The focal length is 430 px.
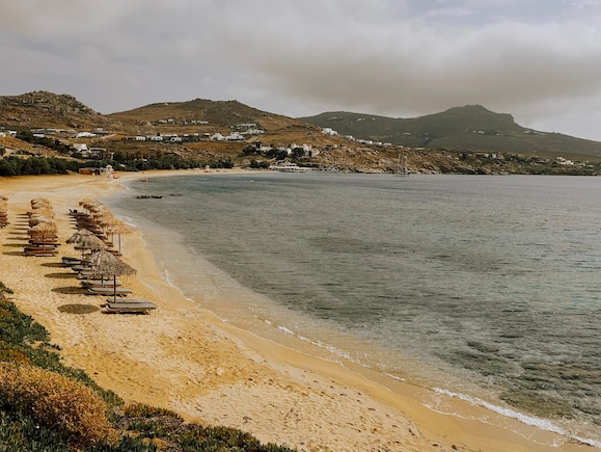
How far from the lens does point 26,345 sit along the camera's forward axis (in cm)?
1252

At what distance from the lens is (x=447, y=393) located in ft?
45.2

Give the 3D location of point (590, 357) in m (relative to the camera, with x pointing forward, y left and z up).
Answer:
(16.85, -11.38, -5.18)

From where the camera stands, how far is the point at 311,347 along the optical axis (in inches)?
667

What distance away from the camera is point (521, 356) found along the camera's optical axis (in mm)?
16729

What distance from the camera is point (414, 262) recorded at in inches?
1288

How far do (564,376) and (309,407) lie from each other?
31.3ft

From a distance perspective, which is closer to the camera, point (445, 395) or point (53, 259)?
point (445, 395)

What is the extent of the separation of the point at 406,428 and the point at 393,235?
34.7 metres

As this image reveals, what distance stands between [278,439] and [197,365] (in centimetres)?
520

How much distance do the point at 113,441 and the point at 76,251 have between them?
25095mm

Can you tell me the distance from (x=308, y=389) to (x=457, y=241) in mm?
33981

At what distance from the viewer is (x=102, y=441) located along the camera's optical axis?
285 inches

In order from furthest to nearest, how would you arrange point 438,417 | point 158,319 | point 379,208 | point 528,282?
point 379,208
point 528,282
point 158,319
point 438,417

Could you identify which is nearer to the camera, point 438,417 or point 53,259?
point 438,417

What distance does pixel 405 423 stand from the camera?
11.8 m

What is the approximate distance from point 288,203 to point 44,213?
41750 mm

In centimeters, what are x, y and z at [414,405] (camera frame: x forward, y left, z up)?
(1296, -344, -540)

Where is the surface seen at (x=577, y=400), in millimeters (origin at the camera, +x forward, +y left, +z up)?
(13514, -8724, -5490)

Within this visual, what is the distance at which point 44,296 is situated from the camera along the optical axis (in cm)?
1917

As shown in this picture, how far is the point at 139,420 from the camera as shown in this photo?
9.27m

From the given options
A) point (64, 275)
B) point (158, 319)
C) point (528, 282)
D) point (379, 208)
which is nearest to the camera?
point (158, 319)

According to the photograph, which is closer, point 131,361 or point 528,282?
point 131,361
